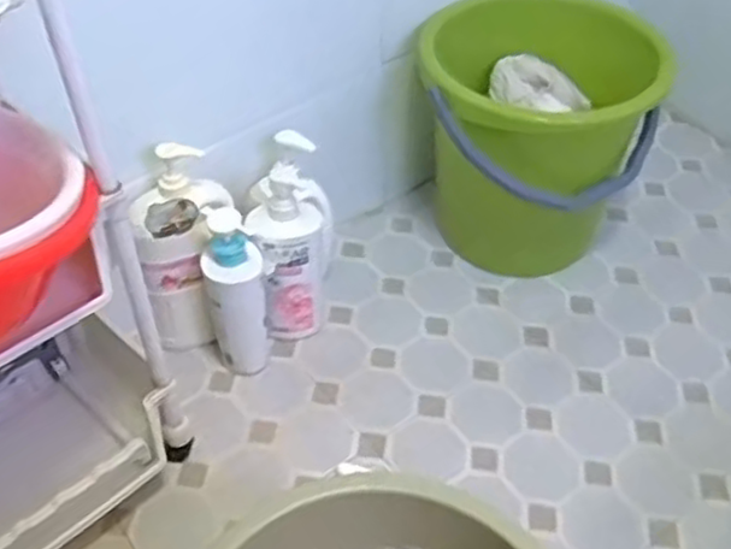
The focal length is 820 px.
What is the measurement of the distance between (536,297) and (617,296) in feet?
0.39

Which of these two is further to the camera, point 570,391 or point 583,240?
point 583,240

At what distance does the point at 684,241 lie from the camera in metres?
1.28

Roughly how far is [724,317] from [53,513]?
91.6 centimetres

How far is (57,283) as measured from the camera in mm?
725

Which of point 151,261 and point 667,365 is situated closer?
point 151,261

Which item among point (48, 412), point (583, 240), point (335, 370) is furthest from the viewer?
point (583, 240)

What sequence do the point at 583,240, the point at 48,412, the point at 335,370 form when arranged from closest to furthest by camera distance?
1. the point at 48,412
2. the point at 335,370
3. the point at 583,240

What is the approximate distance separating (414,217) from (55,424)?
613mm

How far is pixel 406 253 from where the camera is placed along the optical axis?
1.24m

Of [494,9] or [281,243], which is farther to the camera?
[494,9]

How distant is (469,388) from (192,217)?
16.62 inches

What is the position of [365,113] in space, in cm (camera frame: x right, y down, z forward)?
(0.0, -24.3, 123.7)

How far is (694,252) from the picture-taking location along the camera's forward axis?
126.1 centimetres

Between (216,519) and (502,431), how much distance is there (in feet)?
1.20

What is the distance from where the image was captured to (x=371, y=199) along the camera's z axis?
1.31 metres

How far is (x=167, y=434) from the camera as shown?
3.119 ft

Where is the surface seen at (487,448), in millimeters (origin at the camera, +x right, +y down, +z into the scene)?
(150, 215, 1023)

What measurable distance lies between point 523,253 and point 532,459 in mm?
343

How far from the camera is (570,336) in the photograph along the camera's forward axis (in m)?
1.15

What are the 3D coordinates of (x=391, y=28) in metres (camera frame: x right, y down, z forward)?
(0.037, -0.348, 1.153)

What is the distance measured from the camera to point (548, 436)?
40.93 inches

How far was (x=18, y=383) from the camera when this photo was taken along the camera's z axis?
0.99m
